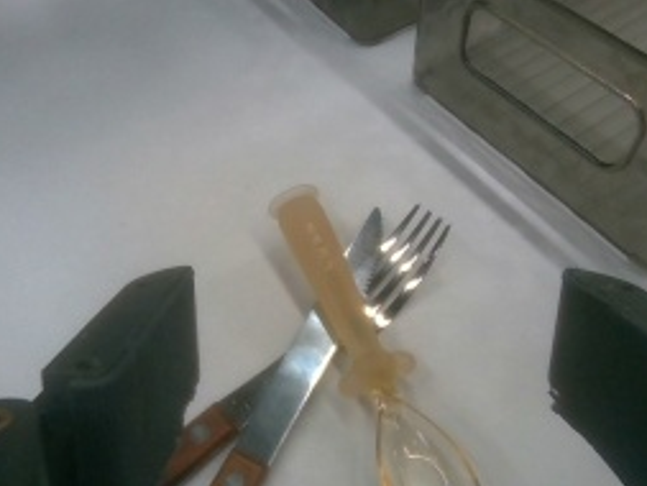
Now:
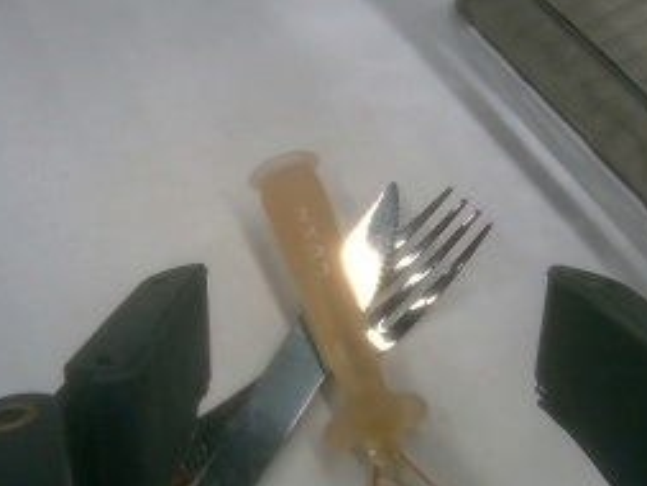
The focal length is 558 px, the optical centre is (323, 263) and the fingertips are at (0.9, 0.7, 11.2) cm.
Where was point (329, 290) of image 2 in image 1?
[336, 284]
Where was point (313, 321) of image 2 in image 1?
[324, 308]
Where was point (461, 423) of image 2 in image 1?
[444, 377]
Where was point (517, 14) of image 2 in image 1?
[460, 83]
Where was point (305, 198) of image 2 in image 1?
[311, 216]
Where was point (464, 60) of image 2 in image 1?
[424, 119]
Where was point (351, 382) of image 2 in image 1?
[357, 347]
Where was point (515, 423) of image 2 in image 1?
[487, 376]
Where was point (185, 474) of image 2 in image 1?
[233, 424]
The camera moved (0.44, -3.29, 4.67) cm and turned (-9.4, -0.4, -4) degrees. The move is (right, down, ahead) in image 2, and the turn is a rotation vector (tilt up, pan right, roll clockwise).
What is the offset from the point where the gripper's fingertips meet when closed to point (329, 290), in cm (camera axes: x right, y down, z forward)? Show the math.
Match in image 1: (336, 284)
Lens distortion: small
Without the rotation = (336, 284) rotated by (9.4, 0.4, 4) degrees = (342, 193)
Shift in y = 193 − 290 = -97 px
Pixels from centre = 193 − 263 = -70 px
Depth = (focal length × move down − pixels from centre × move ahead) / shift = (558 × (-3.29) − (-70) × 4.67) / (-97) = (-1835.82 − (-326.9)) / (-97) = -1508.92 / (-97) = 15.6 cm
Right of the camera = (x − centre x) × depth / focal length = (329 − 323) × 15.6 / 558 = 0.2 cm
Down from the camera = (y − centre y) × depth / focal length = (290 − 263) × 15.6 / 558 = 0.8 cm
From the fingertips = (right, down, depth) − fingertips = (0.2, 0.8, 15.6) − (0.9, 0.7, 11.2) = (-0.7, 0.1, 4.4) cm
Is that point where the fingertips would close? no
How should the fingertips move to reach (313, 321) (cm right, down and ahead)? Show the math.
Match in image 1: (324, 308)
Lens distortion: small
Without the rotation = (324, 308) rotated by (9.4, 0.4, 4) degrees = (328, 216)
Shift in y = 216 − 321 = -105 px
Pixels from centre = 216 − 263 = -47 px
Depth = (focal length × move down − pixels from centre × move ahead) / shift = (558 × (-3.29) − (-47) × 4.67) / (-105) = (-1835.82 − (-219.49)) / (-105) = -1616.33 / (-105) = 15.4 cm
Right of the camera = (x − centre x) × depth / focal length = (313 − 323) × 15.4 / 558 = -0.3 cm
Down from the camera = (y − centre y) × depth / focal length = (321 − 263) × 15.4 / 558 = 1.6 cm
From the fingertips = (right, down, depth) − fingertips = (-0.3, 1.6, 15.4) − (0.9, 0.7, 11.2) = (-1.2, 0.9, 4.2) cm
Is that point where the fingertips would close? no
